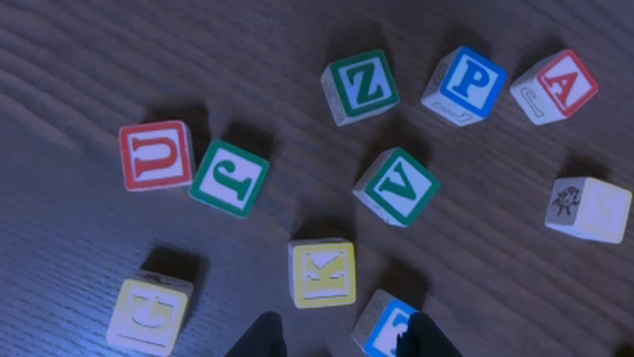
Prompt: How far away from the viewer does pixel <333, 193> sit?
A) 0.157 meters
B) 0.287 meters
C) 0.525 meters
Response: B

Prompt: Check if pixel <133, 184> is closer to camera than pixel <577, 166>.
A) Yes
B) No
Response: A

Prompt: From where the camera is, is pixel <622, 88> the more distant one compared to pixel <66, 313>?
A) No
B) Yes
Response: B

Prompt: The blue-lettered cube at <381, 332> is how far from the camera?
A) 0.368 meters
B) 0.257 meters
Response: B

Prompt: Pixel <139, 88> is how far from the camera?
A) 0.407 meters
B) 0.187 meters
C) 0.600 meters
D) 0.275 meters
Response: D

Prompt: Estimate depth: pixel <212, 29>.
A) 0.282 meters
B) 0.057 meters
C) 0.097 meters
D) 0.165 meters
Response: A

